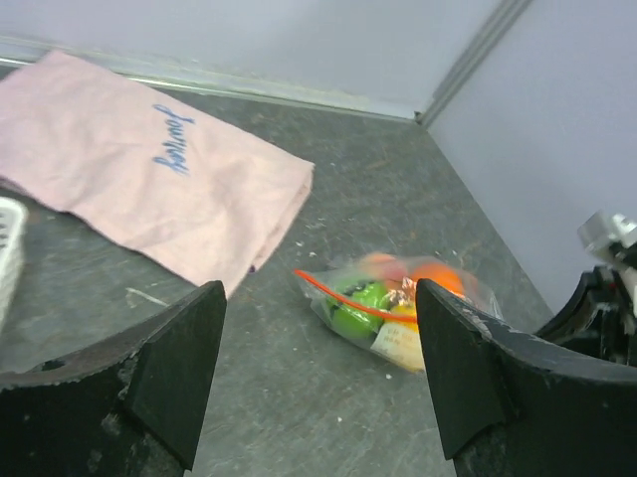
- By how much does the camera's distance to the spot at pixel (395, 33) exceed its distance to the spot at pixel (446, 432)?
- Roughly 68.8 centimetres.
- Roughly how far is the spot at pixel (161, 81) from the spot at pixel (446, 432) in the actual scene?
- About 70.2 centimetres apart.
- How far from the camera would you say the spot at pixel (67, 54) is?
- It's about 57.4 centimetres away.
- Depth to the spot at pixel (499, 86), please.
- I'd say 88.0 centimetres.
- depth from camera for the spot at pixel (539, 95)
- I'd say 81.0 centimetres.
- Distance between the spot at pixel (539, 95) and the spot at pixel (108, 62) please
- The distance is about 82.2 centimetres.
